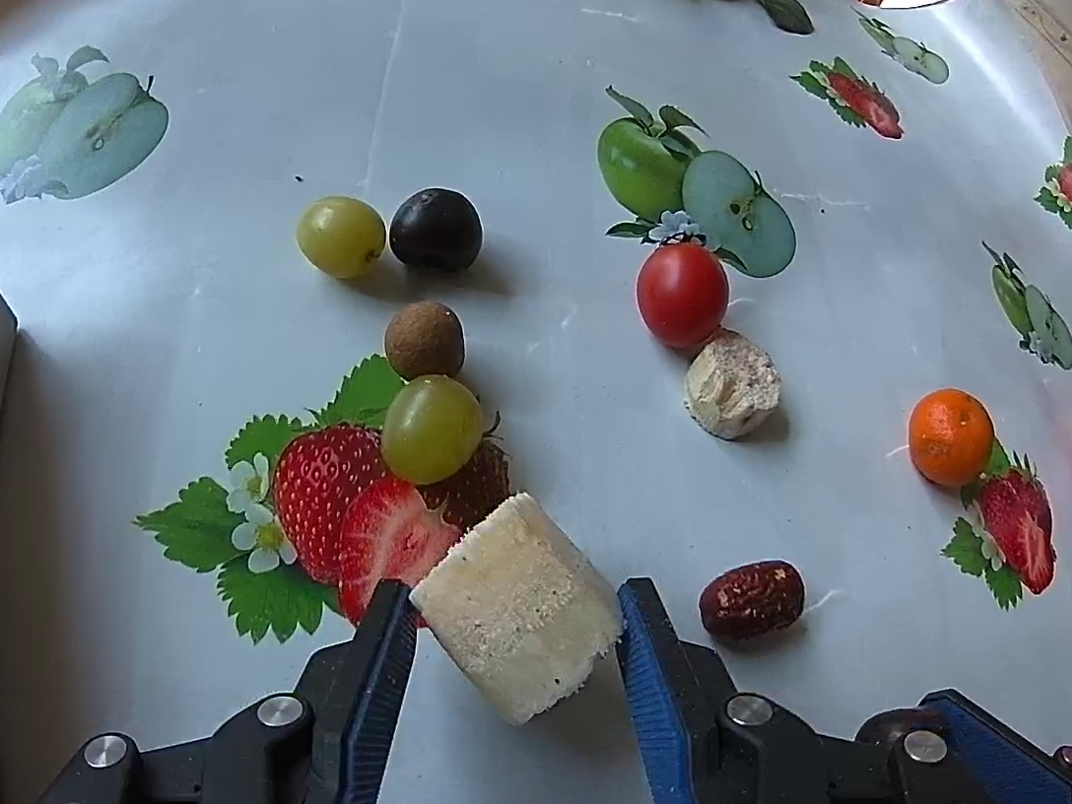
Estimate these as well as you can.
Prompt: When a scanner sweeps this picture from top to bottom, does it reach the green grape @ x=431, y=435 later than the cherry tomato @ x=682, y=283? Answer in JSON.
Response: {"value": "yes"}

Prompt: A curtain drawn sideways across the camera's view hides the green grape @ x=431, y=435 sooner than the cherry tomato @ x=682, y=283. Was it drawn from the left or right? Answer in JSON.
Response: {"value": "left"}

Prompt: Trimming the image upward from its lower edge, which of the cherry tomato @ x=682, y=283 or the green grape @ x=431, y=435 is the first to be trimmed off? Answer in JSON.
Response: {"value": "the green grape"}

